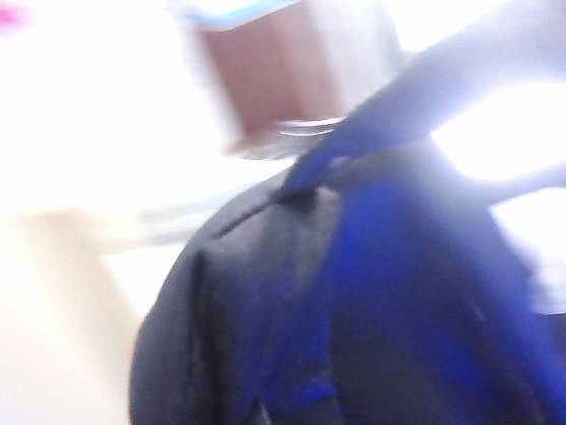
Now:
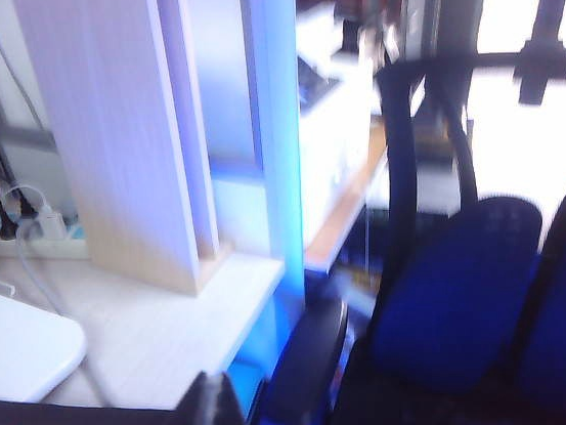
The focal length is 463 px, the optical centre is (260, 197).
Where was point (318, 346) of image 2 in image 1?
out of view
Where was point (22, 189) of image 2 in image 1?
out of view
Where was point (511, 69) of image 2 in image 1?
out of view
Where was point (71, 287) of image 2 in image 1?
out of view
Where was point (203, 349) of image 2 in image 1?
out of view
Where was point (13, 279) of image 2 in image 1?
out of view
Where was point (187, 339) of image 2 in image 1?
out of view
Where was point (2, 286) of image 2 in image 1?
out of view
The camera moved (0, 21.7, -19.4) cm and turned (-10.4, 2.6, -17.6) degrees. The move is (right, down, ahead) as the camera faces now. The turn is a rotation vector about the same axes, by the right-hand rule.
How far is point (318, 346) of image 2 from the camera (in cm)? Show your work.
Same point in image 1: out of view, so can't triangulate
Depth ~ 71.2 cm
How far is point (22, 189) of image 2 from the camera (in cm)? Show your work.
Same point in image 1: out of view, so can't triangulate
Depth ~ 84.3 cm
